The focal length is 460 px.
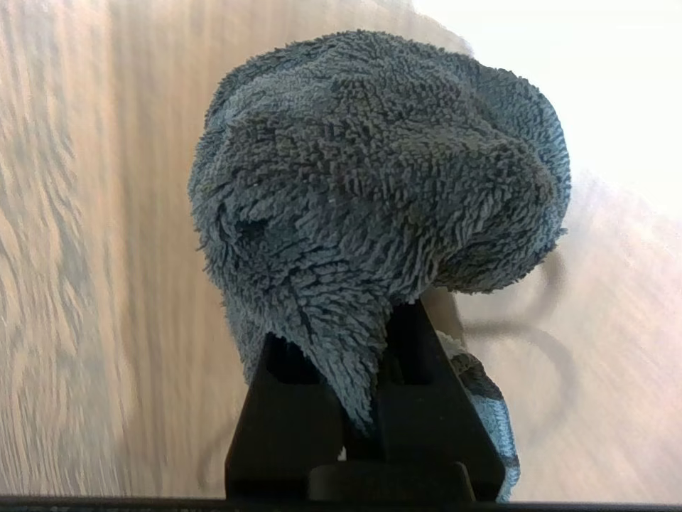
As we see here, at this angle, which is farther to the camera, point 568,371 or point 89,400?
point 89,400

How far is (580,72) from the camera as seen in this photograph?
190 millimetres

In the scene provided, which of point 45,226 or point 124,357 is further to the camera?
point 124,357

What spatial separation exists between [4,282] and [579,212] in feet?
1.011

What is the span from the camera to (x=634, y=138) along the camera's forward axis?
0.199m

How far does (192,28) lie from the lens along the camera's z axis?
19.1cm

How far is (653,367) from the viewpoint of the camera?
240 mm

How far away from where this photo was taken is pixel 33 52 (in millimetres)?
198

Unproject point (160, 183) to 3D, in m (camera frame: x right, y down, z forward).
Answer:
(-0.091, -0.037, 0.219)

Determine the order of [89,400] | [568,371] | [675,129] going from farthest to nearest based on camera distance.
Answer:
1. [89,400]
2. [568,371]
3. [675,129]

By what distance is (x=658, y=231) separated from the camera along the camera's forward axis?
21.3 cm

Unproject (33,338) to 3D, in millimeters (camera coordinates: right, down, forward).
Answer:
(-192, 51, 263)

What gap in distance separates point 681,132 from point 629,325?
0.091 meters

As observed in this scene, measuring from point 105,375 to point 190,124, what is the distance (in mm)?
168

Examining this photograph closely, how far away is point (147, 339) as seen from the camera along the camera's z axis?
0.840ft

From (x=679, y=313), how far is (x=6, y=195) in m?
0.345

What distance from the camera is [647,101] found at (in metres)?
0.193

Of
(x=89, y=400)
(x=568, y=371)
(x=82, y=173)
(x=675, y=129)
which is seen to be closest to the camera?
(x=675, y=129)

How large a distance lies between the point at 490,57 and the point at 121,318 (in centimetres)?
22.9

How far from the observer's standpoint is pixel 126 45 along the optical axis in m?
0.195

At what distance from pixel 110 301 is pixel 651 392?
0.294m

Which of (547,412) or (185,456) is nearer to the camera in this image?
(547,412)

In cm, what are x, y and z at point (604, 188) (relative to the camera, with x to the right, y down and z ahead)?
(11.3, -3.0, 20.7)
